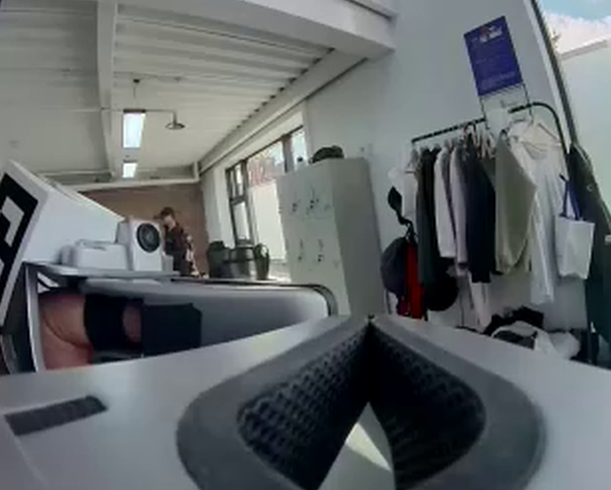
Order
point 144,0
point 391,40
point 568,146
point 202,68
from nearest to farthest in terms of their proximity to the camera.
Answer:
point 568,146 → point 144,0 → point 391,40 → point 202,68

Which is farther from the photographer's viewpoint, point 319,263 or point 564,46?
point 319,263

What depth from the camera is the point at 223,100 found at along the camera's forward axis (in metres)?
3.32

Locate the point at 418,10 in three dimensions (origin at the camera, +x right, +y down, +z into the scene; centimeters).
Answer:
(78.6, -172.5, 168.1)

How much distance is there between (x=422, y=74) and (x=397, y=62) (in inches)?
11.62

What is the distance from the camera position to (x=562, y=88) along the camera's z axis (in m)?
1.25

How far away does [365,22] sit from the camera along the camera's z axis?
1.82 m

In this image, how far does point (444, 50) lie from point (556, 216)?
1.35 m

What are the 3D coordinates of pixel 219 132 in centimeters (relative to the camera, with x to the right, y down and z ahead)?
(-138.5, -168.3, 451.2)

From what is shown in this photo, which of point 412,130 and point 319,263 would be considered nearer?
point 412,130

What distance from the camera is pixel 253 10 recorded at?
1.47 meters

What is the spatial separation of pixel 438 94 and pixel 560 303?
1595 millimetres

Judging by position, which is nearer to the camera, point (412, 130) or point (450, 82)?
point (450, 82)

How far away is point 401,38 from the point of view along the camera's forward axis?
1888 millimetres

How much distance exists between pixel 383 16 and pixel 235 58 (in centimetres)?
137.2

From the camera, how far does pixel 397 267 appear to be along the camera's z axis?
6.374 feet

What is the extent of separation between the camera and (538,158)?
1.14 m

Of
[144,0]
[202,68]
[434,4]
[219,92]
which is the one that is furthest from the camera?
[219,92]

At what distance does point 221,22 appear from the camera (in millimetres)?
1857

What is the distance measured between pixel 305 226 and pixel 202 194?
3.68 metres

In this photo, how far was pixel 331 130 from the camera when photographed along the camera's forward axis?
2813 millimetres

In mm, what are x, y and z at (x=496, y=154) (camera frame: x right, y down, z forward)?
(864, -387, 1142)

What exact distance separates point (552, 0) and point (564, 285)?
6.295 ft
